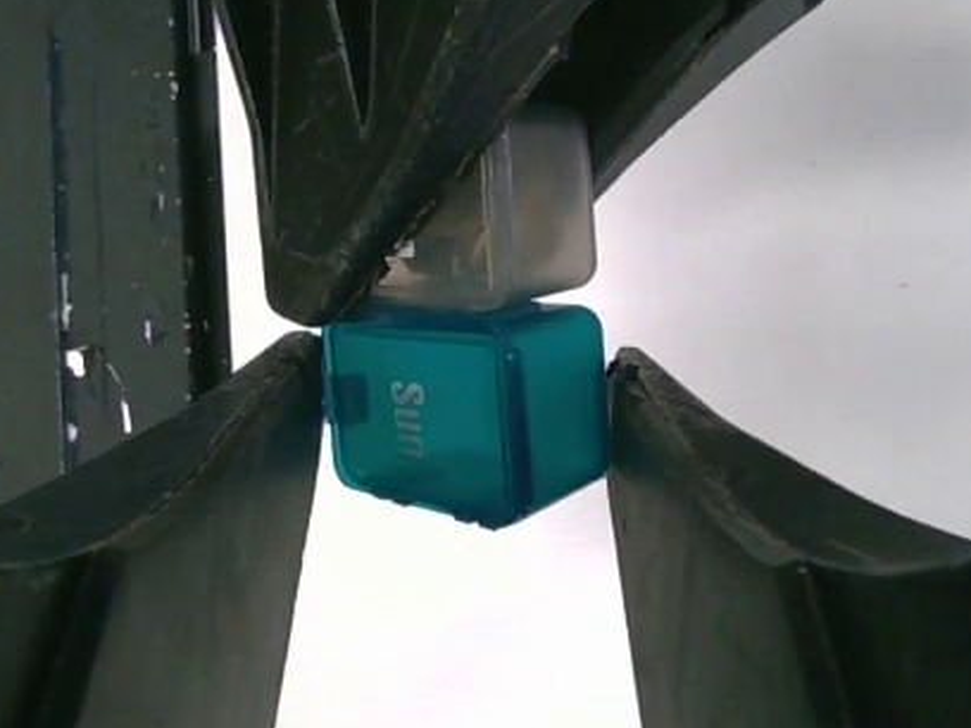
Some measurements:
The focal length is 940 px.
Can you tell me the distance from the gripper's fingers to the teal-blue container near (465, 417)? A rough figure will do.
3 centimetres
